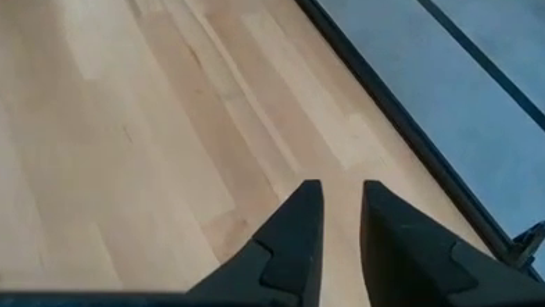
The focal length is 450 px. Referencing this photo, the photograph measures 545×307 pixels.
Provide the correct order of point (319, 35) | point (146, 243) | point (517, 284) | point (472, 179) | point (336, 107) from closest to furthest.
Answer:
point (517, 284) < point (146, 243) < point (336, 107) < point (319, 35) < point (472, 179)

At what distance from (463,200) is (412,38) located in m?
1.49

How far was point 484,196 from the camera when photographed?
1.54 meters

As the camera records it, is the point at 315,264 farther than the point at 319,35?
No

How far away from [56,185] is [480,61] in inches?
71.88

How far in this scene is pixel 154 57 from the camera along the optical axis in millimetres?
615

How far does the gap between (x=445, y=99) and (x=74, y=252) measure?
61.91 inches

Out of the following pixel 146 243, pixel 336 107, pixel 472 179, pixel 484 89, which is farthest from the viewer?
pixel 484 89

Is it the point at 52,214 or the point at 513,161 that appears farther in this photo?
the point at 513,161

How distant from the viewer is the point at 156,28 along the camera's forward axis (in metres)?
0.64

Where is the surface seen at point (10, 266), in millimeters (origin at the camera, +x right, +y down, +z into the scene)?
(-254, 108, 462)

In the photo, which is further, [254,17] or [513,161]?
[513,161]

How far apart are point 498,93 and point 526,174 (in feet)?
1.22

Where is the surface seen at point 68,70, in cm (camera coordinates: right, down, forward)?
(-25.7, -10.6, 58.6)

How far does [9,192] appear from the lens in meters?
0.50

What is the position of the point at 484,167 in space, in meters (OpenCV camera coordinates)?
(0.768, 0.050, 1.600)

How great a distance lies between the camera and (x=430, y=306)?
6.4 cm

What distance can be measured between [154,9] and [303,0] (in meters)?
0.22

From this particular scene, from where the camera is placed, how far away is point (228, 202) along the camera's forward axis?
526 mm

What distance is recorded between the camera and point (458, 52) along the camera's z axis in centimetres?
188.7

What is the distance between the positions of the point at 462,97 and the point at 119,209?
158.0cm

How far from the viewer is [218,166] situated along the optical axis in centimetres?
54.7

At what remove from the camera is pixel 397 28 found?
191.2cm
